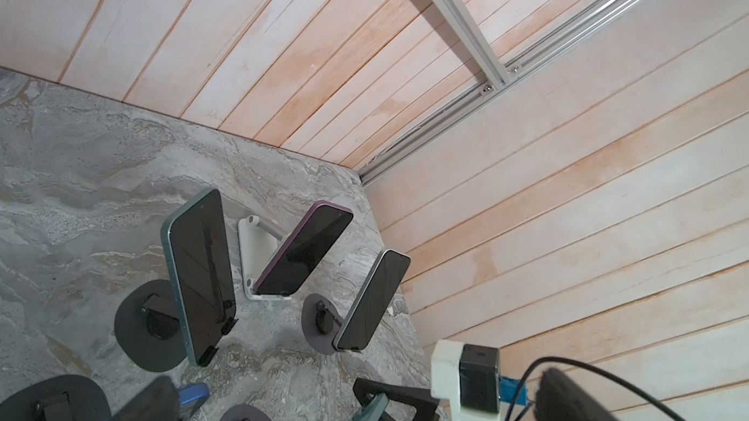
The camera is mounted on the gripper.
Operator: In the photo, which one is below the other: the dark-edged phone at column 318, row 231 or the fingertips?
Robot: the fingertips
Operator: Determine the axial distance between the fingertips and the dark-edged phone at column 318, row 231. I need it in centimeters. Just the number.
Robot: 32.2
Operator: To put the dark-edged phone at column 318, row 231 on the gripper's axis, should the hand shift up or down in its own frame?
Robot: down
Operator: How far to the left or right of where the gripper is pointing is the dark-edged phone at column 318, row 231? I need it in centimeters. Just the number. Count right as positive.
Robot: -4.3
